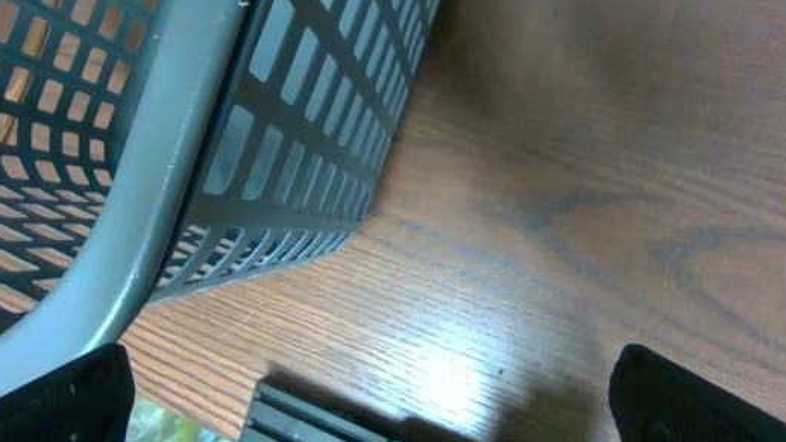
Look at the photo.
In my own camera frame, to point at the grey basket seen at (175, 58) I have to go up.
Aligning the TCP with the grey basket requires a shift to the left.
The approach-axis offset between the TCP and the grey basket is 3.6 centimeters.
